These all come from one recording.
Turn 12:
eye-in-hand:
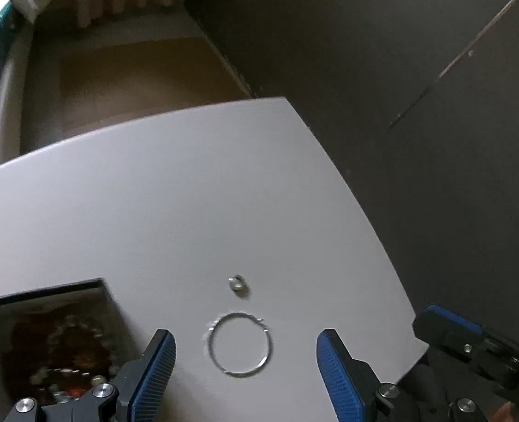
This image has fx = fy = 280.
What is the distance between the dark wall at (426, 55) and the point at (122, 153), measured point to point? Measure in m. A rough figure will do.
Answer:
0.60 m
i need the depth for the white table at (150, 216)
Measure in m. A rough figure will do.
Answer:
0.22 m
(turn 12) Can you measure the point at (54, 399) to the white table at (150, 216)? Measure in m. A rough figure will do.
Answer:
0.16 m
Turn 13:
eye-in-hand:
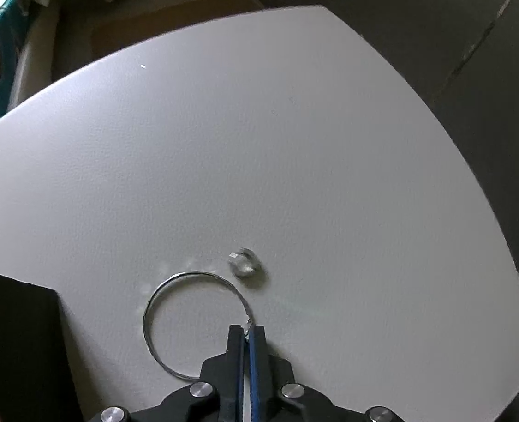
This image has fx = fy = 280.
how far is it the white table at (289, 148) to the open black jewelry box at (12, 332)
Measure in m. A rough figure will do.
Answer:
0.16 m
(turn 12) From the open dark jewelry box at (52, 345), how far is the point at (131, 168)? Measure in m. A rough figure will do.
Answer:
0.16 m
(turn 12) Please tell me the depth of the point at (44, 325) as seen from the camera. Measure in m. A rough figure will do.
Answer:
0.13 m
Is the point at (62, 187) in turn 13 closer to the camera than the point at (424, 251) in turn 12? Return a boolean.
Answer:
true
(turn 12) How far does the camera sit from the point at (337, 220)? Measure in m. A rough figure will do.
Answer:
0.29 m
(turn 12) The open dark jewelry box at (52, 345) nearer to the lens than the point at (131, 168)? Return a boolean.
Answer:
true
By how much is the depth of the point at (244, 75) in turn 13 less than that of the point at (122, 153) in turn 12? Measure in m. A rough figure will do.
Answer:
0.07 m
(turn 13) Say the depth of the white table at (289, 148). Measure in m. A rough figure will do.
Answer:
0.15 m
